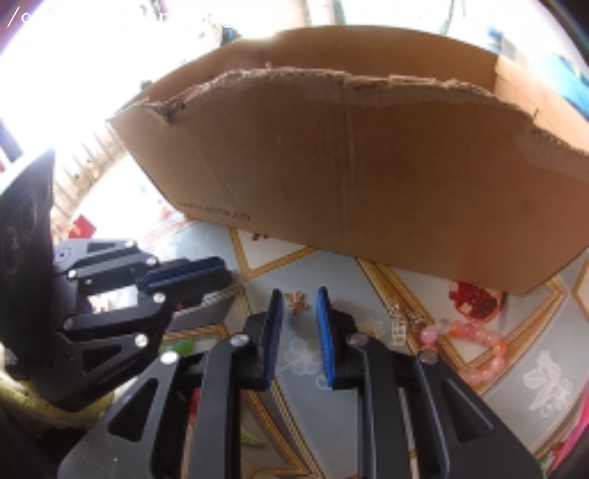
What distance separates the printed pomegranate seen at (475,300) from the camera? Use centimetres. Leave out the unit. 10.6
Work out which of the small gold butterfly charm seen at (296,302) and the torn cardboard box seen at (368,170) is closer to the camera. torn cardboard box
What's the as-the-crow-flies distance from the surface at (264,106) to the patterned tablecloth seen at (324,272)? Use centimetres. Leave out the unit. 9.8
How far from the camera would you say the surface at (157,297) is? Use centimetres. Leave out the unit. 9.9
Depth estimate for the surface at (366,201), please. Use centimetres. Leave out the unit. 8.9
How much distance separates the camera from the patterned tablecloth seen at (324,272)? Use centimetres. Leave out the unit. 13.5
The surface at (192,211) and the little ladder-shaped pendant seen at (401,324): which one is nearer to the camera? little ladder-shaped pendant seen at (401,324)
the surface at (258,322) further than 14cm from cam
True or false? false
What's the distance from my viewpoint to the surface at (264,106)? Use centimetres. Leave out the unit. 6.4
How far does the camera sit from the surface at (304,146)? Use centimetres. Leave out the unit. 7.5
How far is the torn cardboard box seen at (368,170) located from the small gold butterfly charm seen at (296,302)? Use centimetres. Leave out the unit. 8.5
